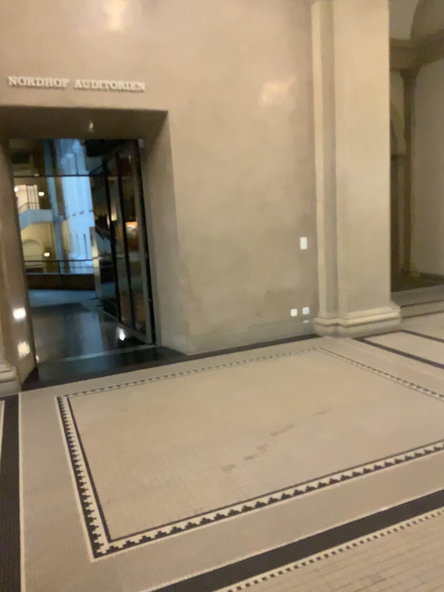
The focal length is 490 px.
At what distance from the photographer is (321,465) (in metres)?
3.00

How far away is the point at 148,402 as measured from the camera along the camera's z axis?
420cm

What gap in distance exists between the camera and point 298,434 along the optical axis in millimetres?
3424

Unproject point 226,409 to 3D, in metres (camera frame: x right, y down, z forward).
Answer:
(0.05, 0.97, 3.96)

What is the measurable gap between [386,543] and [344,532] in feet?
0.64

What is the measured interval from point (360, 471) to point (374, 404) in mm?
1021

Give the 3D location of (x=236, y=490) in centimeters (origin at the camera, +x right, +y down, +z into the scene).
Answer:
(8, 114, 277)

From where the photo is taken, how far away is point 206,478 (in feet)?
9.57

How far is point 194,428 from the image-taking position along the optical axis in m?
3.64

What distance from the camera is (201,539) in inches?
93.4

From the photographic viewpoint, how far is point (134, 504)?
2682 mm

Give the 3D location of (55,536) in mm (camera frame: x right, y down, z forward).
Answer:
(-827, 1235, 2443)

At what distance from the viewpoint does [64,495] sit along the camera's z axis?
2.81 meters

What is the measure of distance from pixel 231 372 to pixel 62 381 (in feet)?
5.61

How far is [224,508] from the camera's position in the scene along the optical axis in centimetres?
261

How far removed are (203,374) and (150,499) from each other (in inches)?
86.7
